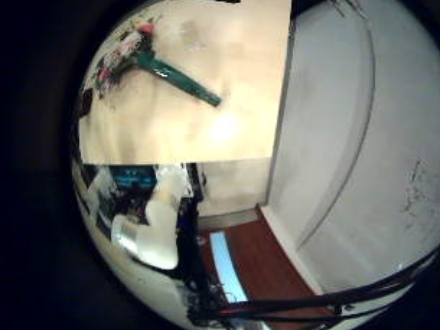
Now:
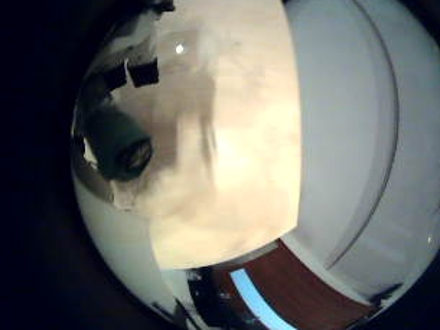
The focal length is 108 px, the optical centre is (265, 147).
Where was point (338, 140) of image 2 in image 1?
[322, 127]
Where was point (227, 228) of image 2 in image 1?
[236, 130]
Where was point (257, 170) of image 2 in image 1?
[257, 106]
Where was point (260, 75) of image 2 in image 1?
[266, 71]
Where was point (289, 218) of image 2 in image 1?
[267, 146]
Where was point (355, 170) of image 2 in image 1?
[331, 153]
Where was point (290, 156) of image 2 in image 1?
[273, 107]
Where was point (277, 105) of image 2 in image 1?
[271, 84]
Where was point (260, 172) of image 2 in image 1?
[258, 108]
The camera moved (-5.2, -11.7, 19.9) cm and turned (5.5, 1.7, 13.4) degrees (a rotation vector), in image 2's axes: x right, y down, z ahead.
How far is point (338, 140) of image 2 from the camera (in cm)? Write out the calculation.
In image 1: (322, 127)
Lens distortion: too large to triangulate
Depth by eye ≈ 51.0 cm
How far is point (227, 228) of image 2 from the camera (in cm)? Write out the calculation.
In image 1: (236, 130)
Lens distortion: too large to triangulate
Depth by eye ≈ 13.0 cm
